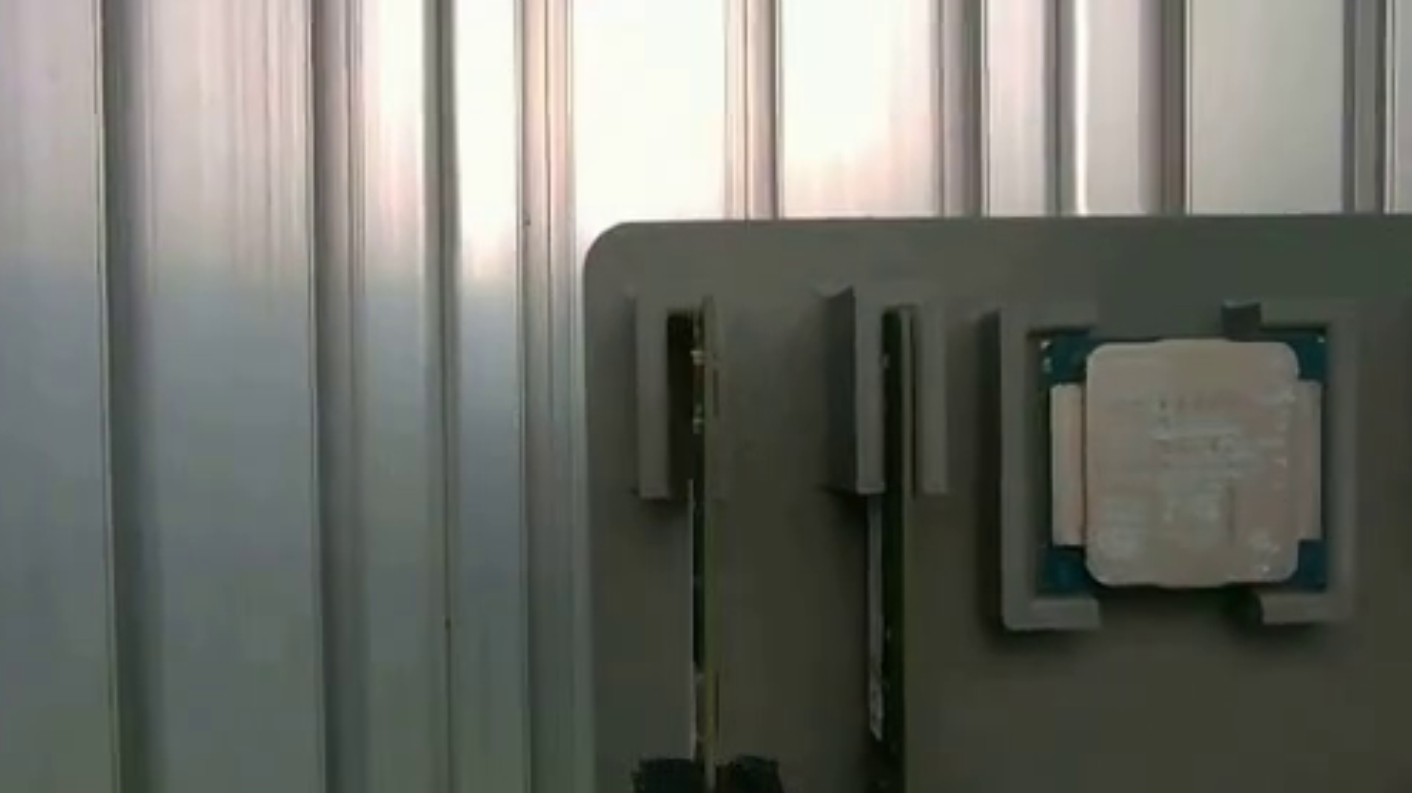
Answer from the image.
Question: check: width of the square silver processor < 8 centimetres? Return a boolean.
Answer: true

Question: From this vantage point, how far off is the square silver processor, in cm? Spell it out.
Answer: twenty centimetres

